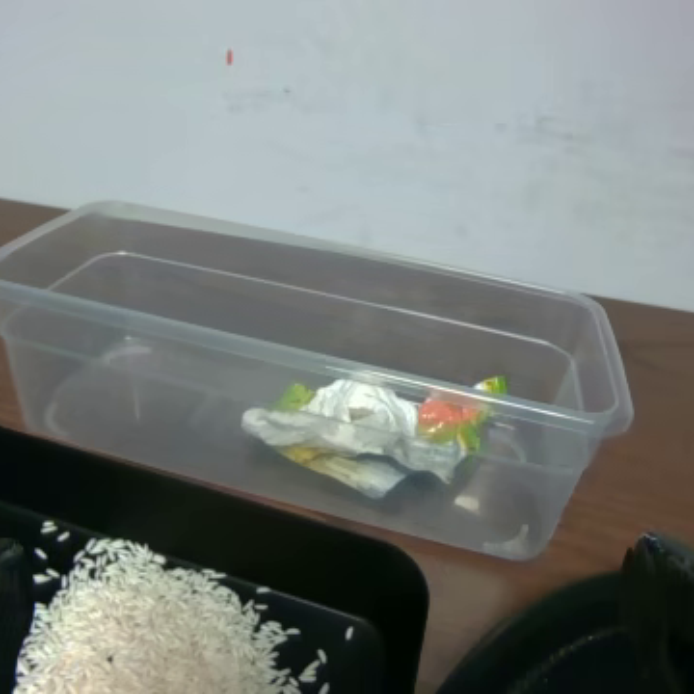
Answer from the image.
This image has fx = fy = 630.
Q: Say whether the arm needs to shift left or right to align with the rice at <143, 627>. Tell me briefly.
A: Going by the photo, left.
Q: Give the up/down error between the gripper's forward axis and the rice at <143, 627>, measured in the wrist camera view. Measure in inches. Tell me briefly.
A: I'd say 5.9 inches down.
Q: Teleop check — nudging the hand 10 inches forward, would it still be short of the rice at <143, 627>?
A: No.
